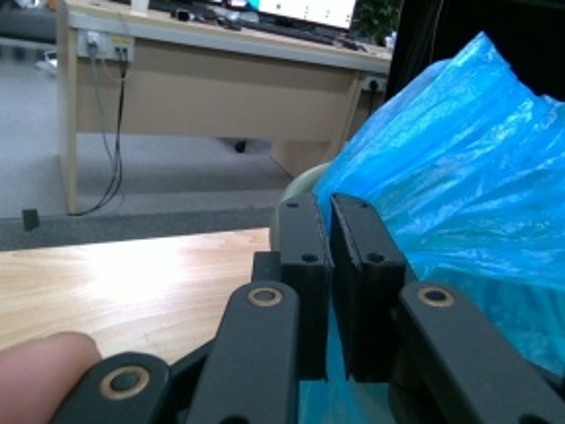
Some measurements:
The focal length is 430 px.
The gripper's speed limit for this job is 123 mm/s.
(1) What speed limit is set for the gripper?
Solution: 123 mm/s
(2) How far does the camera sit from the spot at (x=448, y=53) (m)? Roughly is fine.
Solution: 1.4 meters
(3) Estimate how far from the lens the light wooden desk near (x=195, y=79) is. Report lengths in m. Roughly is fine.
Solution: 1.6 meters
(4) How far is the spot at (x=83, y=165) from me, looking through this camera (m)? Roughly is fine.
Solution: 2.0 meters
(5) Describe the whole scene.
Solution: A black two-jaw gripper reaches over a light wooden surface, with crinkled blue plastic to the right of its jaws and part of a fingertip at the lower left. Behind it, across a grey floor, stands a desk with cables hanging from sockets on its side. Part of a lit screen shows on top of that desk.
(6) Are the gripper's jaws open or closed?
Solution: Nearly closed, with a narrow gap
(7) Please determine whether the spot at (x=314, y=307) is closer to the camera than the spot at (x=238, y=22). (Y/N)
Solution: Y
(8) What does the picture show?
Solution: It shows a black gripper next to crinkled blue plastic on a light wooden surface, with an office desk in the background.
